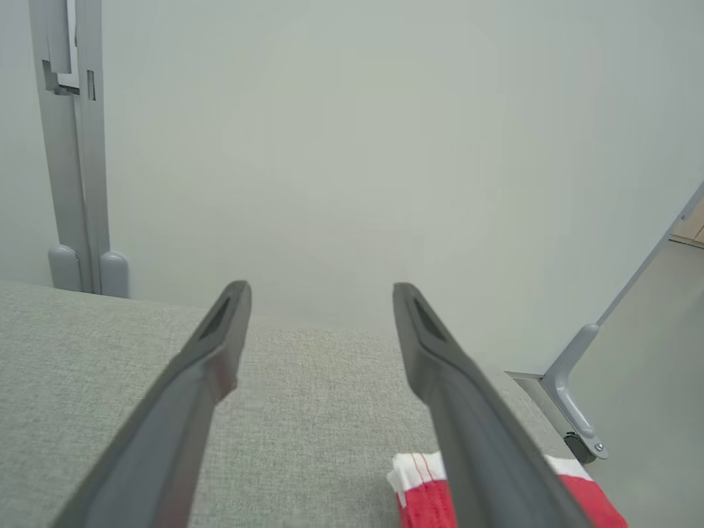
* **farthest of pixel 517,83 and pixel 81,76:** Pixel 517,83.
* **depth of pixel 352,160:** 21 inches.
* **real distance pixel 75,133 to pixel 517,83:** 24 inches.
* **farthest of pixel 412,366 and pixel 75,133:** Pixel 75,133.
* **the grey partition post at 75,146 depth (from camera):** 18 inches.
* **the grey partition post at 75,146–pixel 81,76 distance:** 4 inches.
